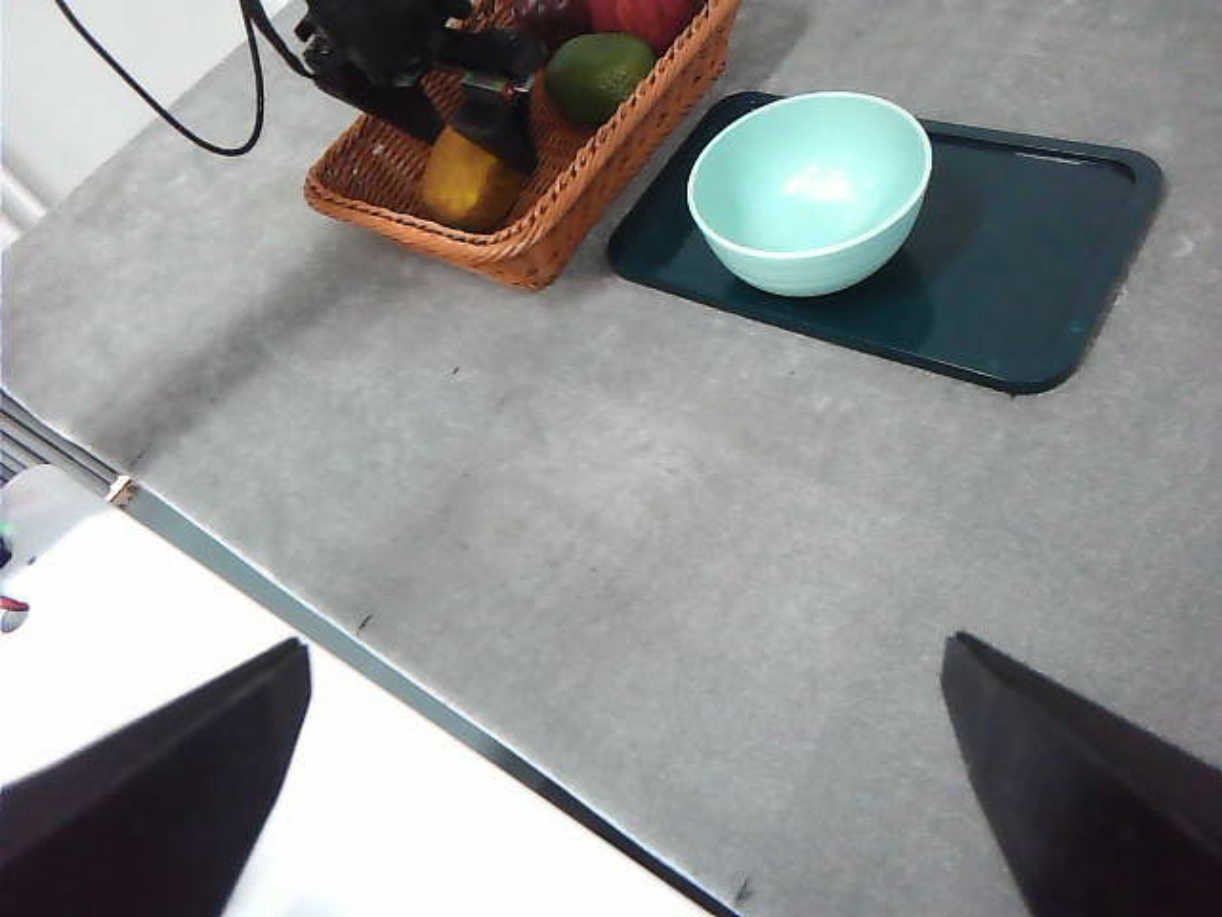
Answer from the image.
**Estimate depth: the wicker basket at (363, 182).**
Depth: 57.3 centimeters.

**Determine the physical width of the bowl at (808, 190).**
It's about 11.7 centimeters across.

